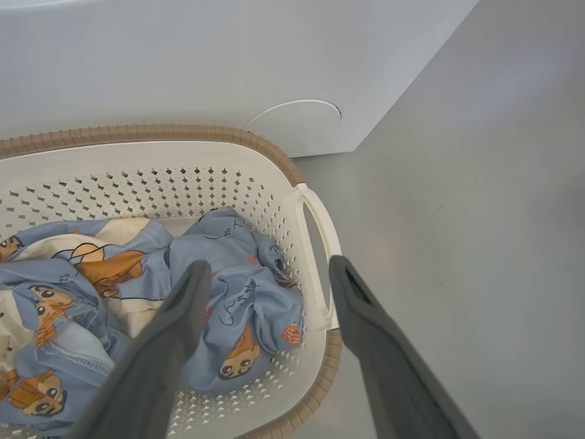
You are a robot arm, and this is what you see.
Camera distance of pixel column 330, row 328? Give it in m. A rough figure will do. Around 0.21 m
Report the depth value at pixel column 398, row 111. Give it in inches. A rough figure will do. Around 19 in
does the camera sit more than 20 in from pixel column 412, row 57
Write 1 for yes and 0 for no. 0
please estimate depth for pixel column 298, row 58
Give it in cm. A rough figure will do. Around 21 cm
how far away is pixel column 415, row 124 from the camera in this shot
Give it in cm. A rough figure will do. Around 48 cm
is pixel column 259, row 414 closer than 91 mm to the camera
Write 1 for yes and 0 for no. 0
